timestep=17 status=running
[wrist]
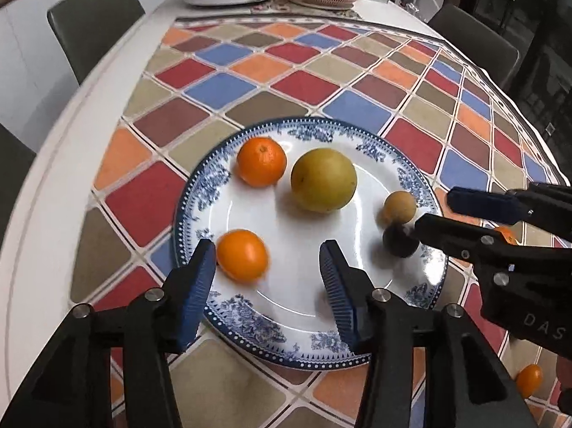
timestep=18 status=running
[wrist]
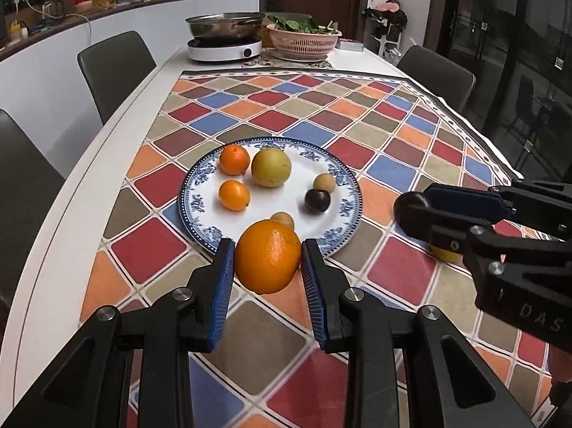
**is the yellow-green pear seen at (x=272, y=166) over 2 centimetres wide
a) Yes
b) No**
a

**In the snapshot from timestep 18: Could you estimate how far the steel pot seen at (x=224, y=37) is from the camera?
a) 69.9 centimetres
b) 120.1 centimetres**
a

